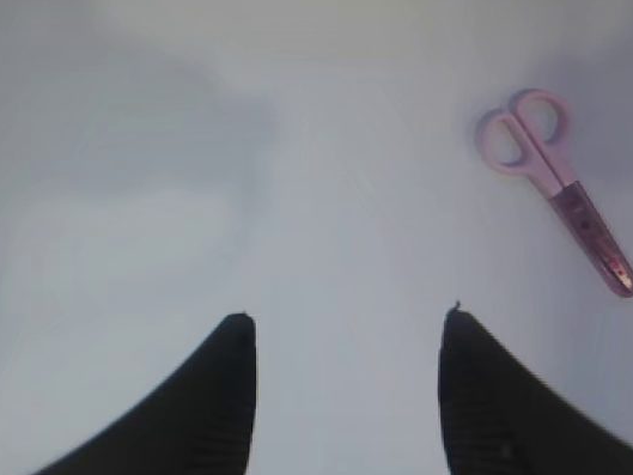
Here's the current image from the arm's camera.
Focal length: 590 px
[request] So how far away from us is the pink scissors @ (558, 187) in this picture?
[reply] Estimated at 30.9 centimeters.
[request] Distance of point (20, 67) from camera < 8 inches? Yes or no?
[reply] no
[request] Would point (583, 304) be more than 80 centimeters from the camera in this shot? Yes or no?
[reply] no
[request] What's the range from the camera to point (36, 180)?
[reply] Approximately 30.5 centimeters.
